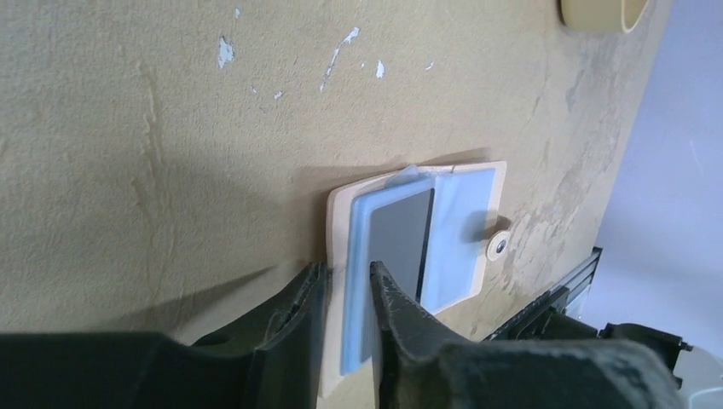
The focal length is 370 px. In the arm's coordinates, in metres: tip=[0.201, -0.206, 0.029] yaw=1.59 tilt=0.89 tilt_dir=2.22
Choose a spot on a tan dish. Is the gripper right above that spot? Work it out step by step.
Tan dish: pixel (601, 16)
Where the gripper would land: (312, 250)
Offset right in the picture ≈ 0.227 m
Offset up in the picture ≈ 0.115 m
Picture right, in the arm's axes = (cos(yaw), sin(yaw)) = (cos(1.59), sin(1.59)) = (-0.019, 1.000)
Picture up, in the arm's axes = (-sin(yaw), cos(yaw)) = (-1.000, -0.019)
Move = offset right × picture right + offset up × picture up = 0.227 × (-0.019, 1.000) + 0.115 × (-1.000, -0.019) = (-0.119, 0.225) m
Target = tip + move = (0.201, -0.206) + (-0.119, 0.225) = (0.082, 0.019) m
Length of the move = √((-0.119)² + 0.225²) = 0.255 m
Lined up (within 0.02 m)? 0.255 ≥ 0.02, so no
